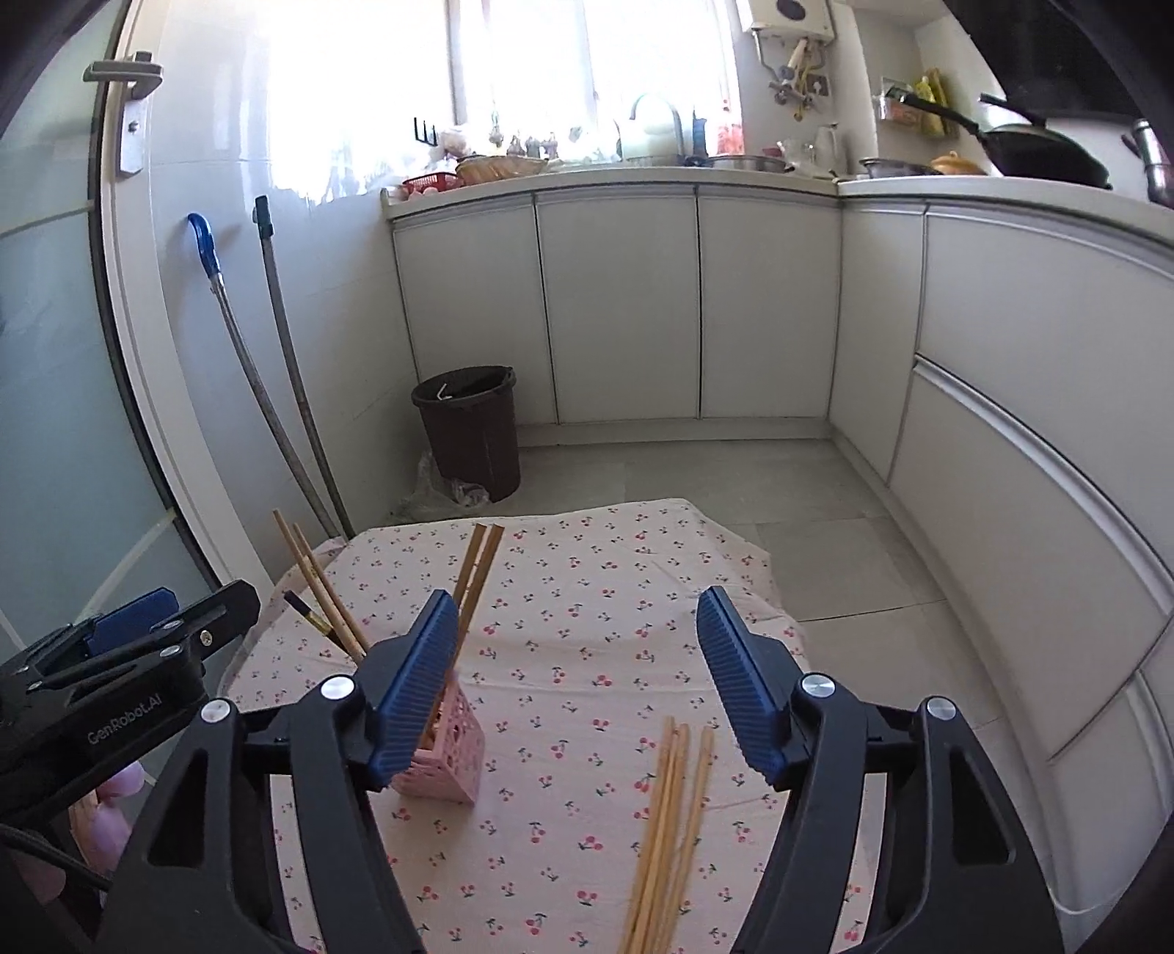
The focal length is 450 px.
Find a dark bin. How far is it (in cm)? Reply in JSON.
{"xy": [467, 409], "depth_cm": 97.2}
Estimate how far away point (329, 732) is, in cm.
6.1
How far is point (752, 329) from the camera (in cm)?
108.7
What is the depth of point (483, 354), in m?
1.186
